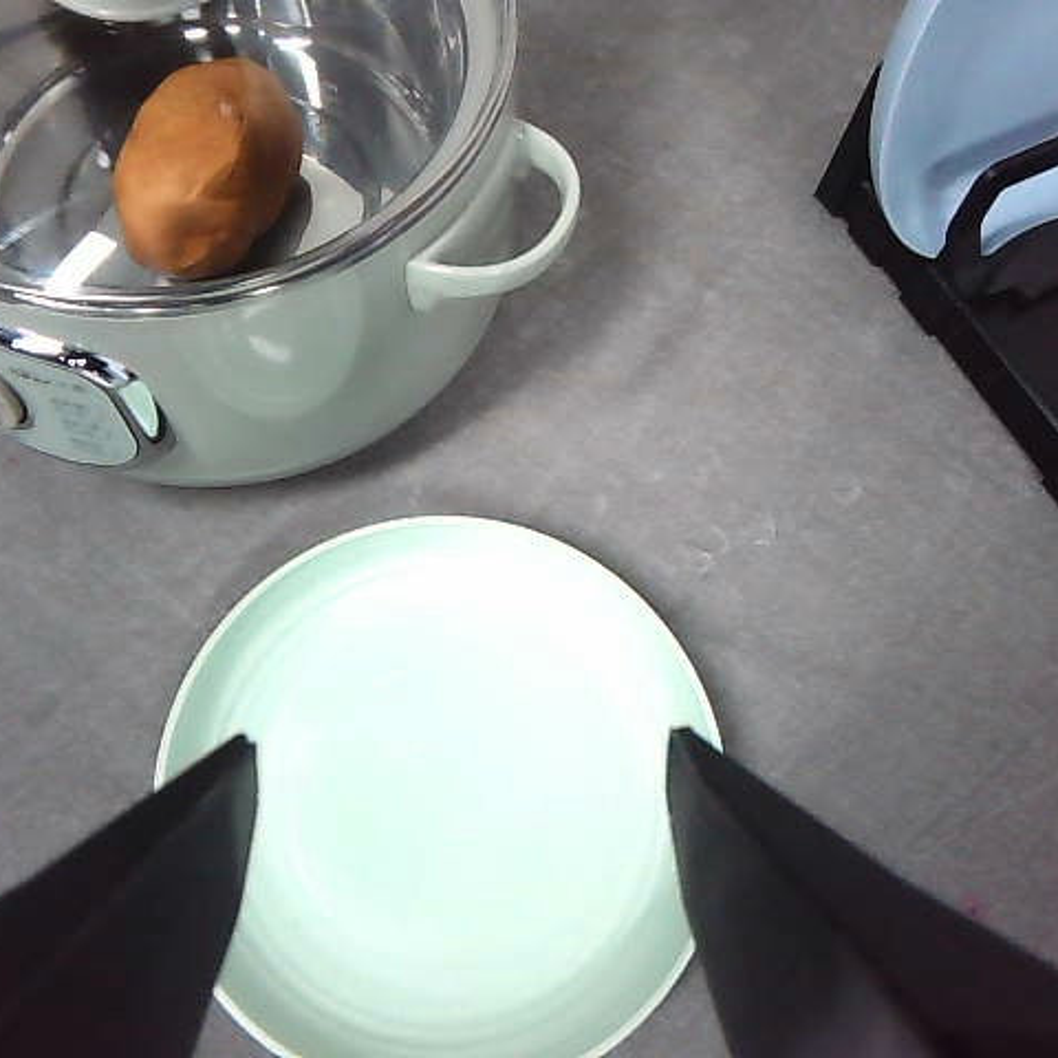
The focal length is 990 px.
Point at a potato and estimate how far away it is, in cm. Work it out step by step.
Position in the image: (206, 166)
Endpoints: (157, 273), (261, 64)
Size in the image = sqrt((261 - 157)^2 + (273 - 64)^2) = 233 px
Real size: about 9.1 cm
Distance from the camera = focal length * real size / size in the image = 990 * 9.1 / 233 = 38.7 cm
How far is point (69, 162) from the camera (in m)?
0.44
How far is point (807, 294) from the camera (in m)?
0.47
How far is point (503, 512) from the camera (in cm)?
42.1
